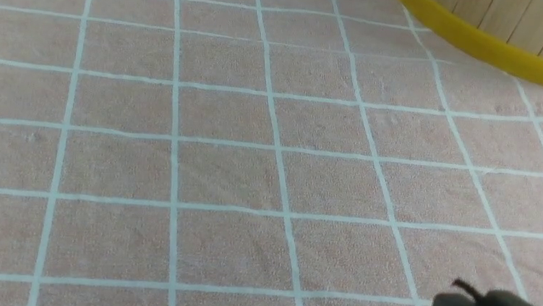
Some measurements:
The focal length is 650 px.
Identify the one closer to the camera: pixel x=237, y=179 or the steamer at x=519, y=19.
Pixel x=237, y=179
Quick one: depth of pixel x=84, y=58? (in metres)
0.320 m
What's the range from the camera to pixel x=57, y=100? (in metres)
0.294 m
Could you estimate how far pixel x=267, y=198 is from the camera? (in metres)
0.281 m
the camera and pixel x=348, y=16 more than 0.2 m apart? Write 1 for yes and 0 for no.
1
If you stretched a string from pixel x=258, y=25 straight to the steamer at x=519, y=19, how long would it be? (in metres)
0.147 m
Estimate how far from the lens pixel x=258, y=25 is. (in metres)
0.376 m
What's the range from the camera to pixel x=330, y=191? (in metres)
0.293 m
